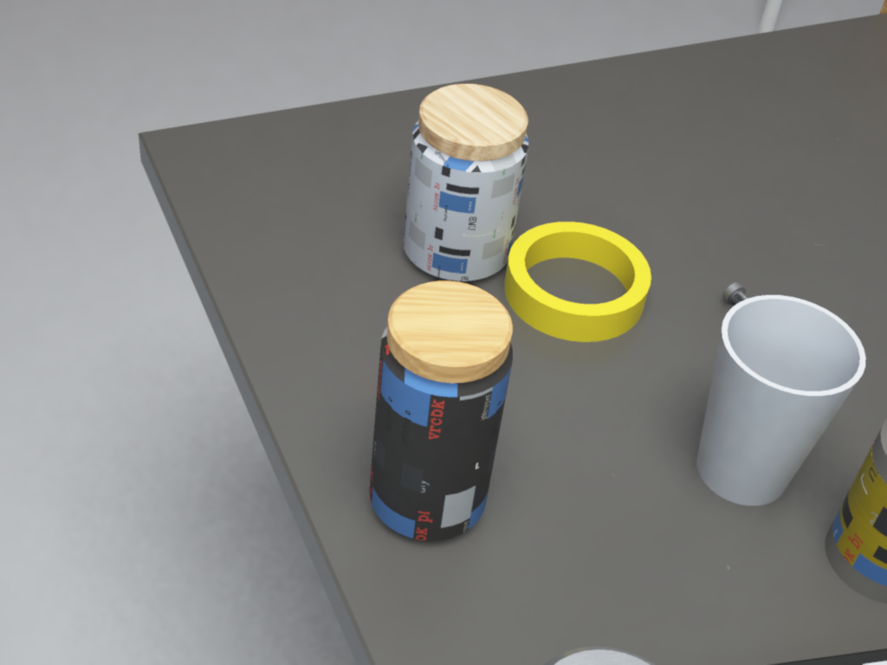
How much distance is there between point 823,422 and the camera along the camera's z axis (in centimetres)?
65.3

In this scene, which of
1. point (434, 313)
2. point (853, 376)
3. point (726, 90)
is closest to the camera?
point (434, 313)

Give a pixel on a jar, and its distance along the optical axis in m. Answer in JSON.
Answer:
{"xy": [465, 182], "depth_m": 0.764}

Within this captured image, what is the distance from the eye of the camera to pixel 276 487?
146.8 centimetres

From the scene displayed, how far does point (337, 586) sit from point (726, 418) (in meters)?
0.234

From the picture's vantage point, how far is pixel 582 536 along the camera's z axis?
681mm

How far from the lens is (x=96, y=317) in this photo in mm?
1653

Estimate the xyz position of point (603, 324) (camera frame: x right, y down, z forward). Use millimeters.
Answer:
(105, -5, 789)

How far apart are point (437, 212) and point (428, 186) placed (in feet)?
0.062

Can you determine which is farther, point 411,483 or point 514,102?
point 514,102

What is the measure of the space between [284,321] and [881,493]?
38.0cm

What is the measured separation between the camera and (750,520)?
2.297ft

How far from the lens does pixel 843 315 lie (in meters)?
0.842

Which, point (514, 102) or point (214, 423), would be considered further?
point (214, 423)

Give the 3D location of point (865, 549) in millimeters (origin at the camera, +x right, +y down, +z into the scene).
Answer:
(229, 118, 651)

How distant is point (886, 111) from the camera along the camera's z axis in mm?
1046

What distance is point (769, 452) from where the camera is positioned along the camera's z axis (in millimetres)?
667

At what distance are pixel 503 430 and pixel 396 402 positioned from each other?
0.150 m
